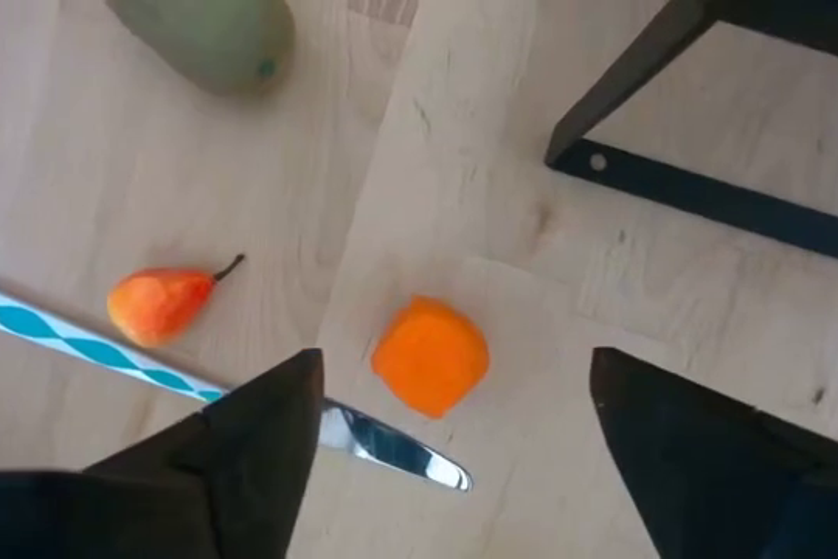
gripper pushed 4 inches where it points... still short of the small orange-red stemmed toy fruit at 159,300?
no
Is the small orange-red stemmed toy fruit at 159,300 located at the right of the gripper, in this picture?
no
